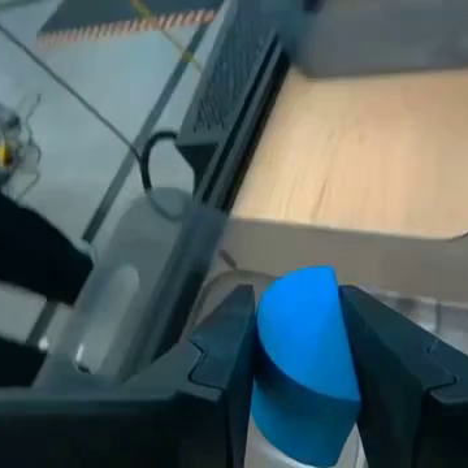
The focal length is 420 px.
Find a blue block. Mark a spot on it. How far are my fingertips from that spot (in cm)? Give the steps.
Where the fingertips would meet: pixel (297, 311), depth ≈ 11.0 cm
Blue block: pixel (297, 341), depth ≈ 9.1 cm
Forward = object depth - fingertip depth = 9.1 - 11.0 = -1.9 cm
Right of the fingertips ≈ -0.2 cm
Down from the fingertips ≈ 0.3 cm
Straight-line distance = sqrt(forward^2 + right^2 + down^2) = sqrt((-1.9)^2 + (-0.2)^2 + 0.3^2) = 1.9 cm
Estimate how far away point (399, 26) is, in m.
0.278
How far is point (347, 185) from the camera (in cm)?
27.8
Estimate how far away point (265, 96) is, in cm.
33.5
